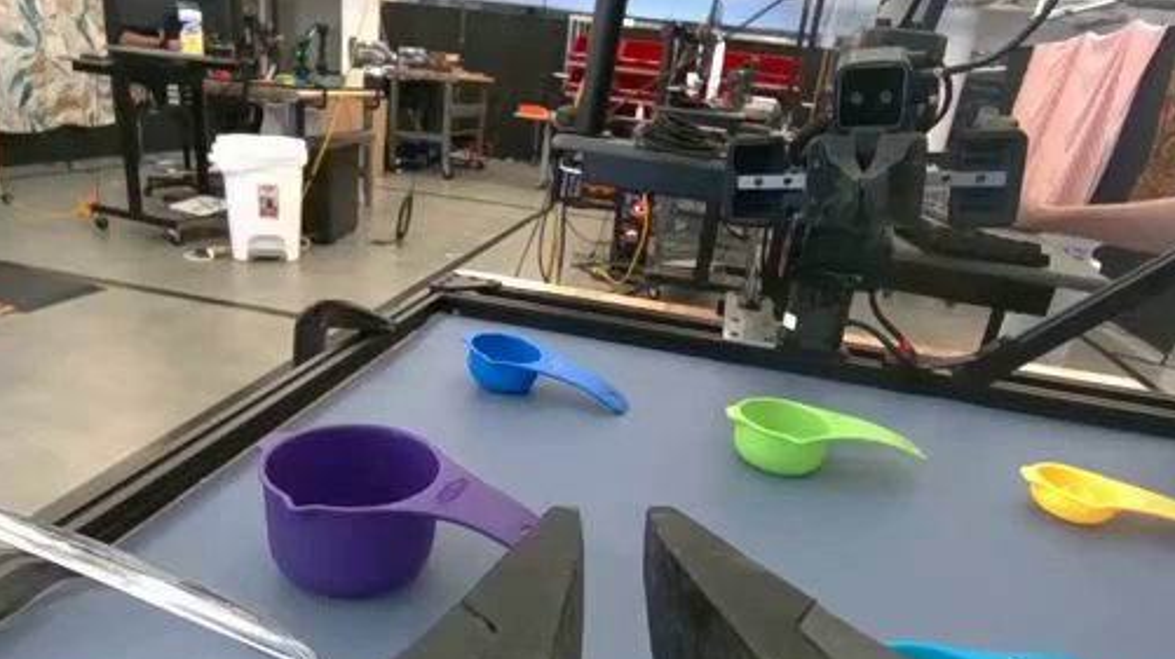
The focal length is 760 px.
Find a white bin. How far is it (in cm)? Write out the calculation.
Location: (261, 160)
Edge pixels: (226, 196), (301, 196)
Size in pixels = 301 - 226 = 75 px
Physical size ~ 36.7 cm
Distance from the camera = focal length * physical size / size in pixels = 760 * 36.7 / 75 = 371.9 cm
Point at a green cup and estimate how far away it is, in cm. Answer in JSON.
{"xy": [786, 432], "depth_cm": 53.3}
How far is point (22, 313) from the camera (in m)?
2.92
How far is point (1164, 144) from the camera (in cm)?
404.8
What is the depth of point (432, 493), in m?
0.35
